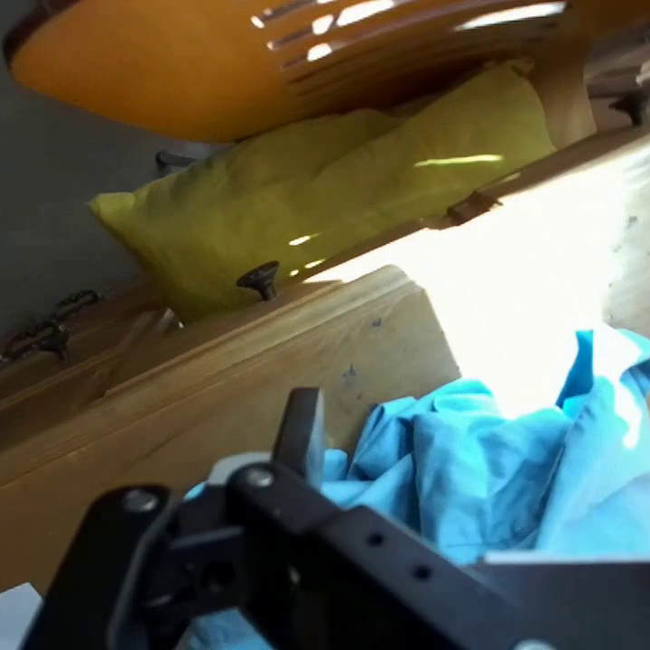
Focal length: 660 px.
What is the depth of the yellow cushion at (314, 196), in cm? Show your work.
Actual span ≈ 38.2 cm
Edge pixels: (140, 262), (541, 112)
Span in the image = √((541 − 140)² + (262 − 112)²) = 428 px
Depth = focal length × actual span / span in the image = 660 × 38.2 / 428 = 58.9 cm
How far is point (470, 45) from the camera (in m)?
0.512
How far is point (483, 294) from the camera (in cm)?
35.9
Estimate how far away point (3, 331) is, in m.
1.114
